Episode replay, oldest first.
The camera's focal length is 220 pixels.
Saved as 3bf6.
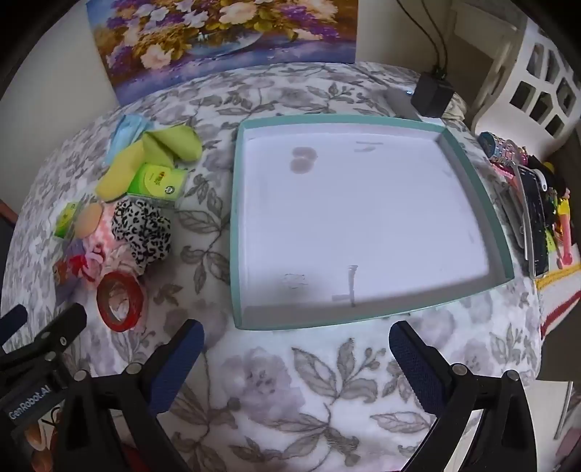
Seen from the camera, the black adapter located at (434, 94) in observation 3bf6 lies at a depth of 20 centimeters.
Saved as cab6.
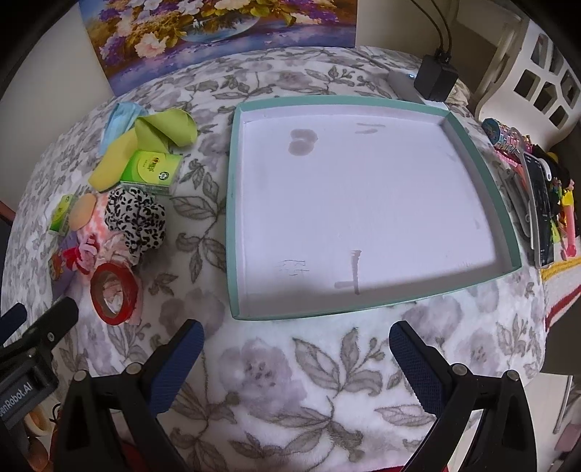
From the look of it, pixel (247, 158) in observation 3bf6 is 24 centimeters from the camera.
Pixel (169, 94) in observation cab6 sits 26 centimeters from the camera.
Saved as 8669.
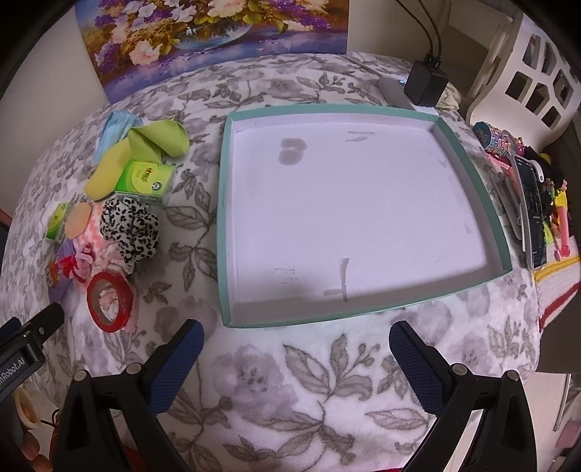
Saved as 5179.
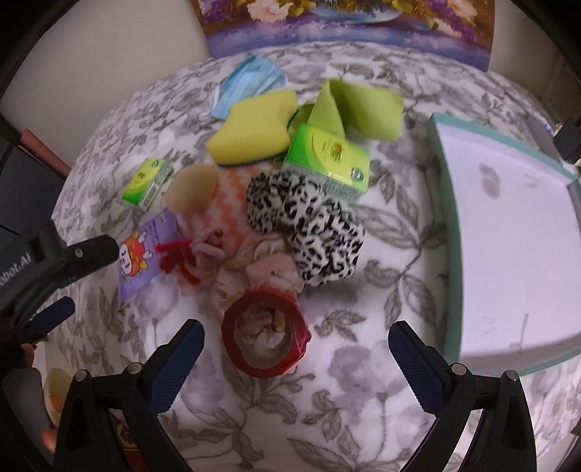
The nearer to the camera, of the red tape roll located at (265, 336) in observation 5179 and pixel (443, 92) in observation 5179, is the red tape roll located at (265, 336) in observation 5179.
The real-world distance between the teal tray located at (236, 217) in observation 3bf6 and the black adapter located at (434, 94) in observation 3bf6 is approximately 30 centimeters.
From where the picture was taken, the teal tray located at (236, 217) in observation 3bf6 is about 19 centimeters away.
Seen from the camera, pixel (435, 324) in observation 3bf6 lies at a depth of 17 centimeters.
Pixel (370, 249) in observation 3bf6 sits 20 centimeters from the camera.
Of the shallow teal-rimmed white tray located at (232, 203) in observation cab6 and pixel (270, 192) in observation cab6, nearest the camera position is the shallow teal-rimmed white tray located at (232, 203) in observation cab6.
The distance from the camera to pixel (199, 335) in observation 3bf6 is 10 centimeters.
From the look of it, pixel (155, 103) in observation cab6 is 26 centimeters from the camera.
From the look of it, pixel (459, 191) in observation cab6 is 20 centimeters from the camera.
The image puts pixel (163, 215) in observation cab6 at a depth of 18 centimeters.
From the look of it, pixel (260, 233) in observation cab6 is 19 centimeters from the camera.
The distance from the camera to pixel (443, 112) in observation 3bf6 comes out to 22 centimeters.
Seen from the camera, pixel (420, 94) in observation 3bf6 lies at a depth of 22 centimeters.
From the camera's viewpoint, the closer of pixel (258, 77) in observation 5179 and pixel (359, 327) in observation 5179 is pixel (359, 327) in observation 5179.
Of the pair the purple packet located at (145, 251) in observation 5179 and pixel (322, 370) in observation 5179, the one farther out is the purple packet located at (145, 251) in observation 5179.
